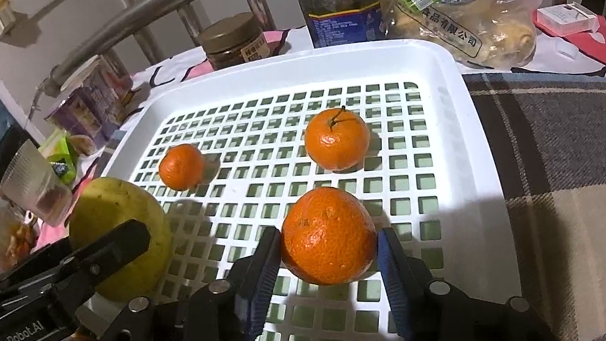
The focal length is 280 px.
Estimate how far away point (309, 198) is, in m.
0.120
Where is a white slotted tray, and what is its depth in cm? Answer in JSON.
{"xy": [472, 114], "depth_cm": 14.7}
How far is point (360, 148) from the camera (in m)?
0.159
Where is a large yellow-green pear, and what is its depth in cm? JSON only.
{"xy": [125, 201], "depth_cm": 12.5}
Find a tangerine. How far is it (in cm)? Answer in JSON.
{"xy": [328, 234], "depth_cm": 10.5}
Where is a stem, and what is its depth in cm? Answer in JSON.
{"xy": [333, 121], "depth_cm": 15.9}
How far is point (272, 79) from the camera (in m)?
0.244
